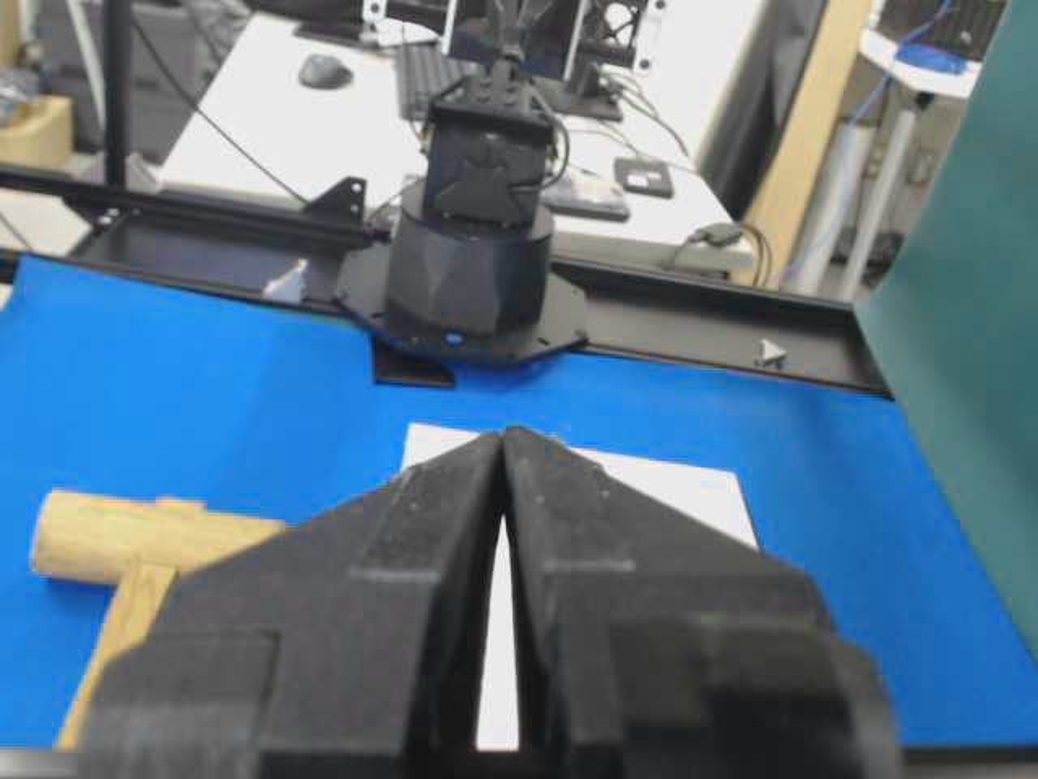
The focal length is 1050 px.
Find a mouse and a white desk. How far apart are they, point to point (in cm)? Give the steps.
Mouse: pixel (326, 68), depth ≈ 142.2 cm
White desk: pixel (278, 114), depth ≈ 129.6 cm
Offset in the image plane ≈ 10.3 cm
Depth offset = 142.2 − 129.6 = 12.6 cm
Straight-line distance = √(offset in the image plane² + depth offset²) = √(10.3² + 12.6²) = 16.3 cm
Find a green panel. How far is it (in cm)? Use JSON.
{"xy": [957, 325], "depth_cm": 68.5}
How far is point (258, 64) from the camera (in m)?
1.465
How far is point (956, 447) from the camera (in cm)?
67.4
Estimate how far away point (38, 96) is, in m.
2.684
